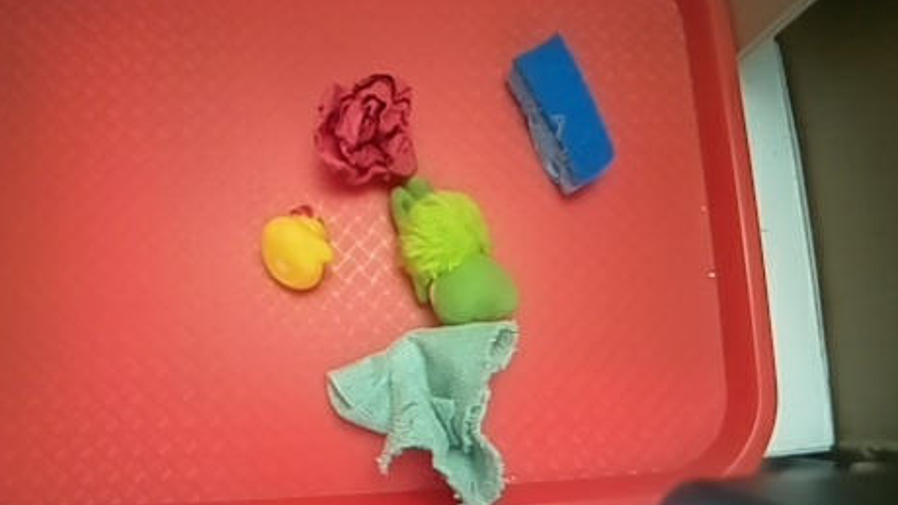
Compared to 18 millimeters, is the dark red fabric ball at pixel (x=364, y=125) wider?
yes

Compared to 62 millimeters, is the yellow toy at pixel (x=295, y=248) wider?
no

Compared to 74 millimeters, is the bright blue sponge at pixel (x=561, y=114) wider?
no

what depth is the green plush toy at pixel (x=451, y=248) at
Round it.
28 centimeters from the camera.

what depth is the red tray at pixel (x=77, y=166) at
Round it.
That's 29 centimeters.

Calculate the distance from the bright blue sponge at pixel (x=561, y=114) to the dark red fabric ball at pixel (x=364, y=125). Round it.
Just about 9 centimeters.

